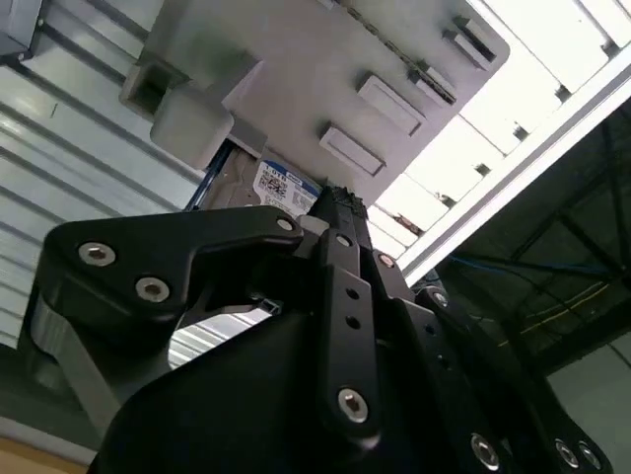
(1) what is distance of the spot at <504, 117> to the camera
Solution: approx. 311 mm
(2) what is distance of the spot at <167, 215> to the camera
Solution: approx. 90 mm
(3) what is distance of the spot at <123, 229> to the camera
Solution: approx. 79 mm
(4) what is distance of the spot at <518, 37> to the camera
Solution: approx. 279 mm
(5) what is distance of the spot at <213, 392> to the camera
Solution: approx. 63 mm
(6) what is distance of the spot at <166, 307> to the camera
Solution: approx. 68 mm
